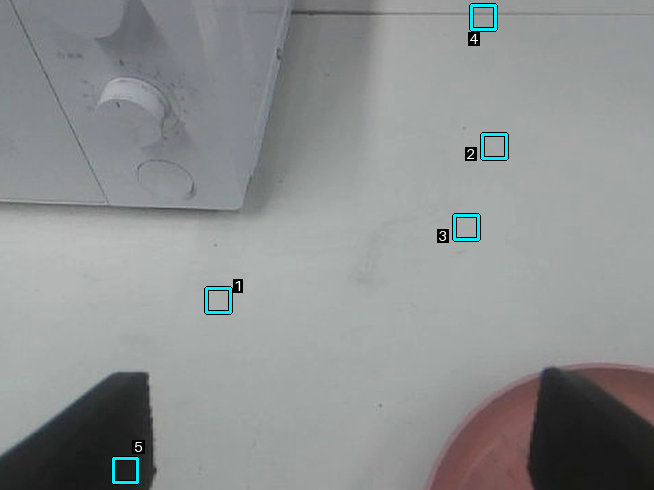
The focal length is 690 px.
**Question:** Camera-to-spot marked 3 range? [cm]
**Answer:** 46.4 centimetres

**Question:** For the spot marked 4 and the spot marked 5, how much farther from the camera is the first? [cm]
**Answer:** 49.4 centimetres

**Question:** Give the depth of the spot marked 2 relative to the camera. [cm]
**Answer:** 50.8 centimetres

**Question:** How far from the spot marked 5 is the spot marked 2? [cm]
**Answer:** 44.3 centimetres

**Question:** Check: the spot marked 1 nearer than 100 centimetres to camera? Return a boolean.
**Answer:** true

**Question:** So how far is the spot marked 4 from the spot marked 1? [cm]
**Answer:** 35.2 centimetres

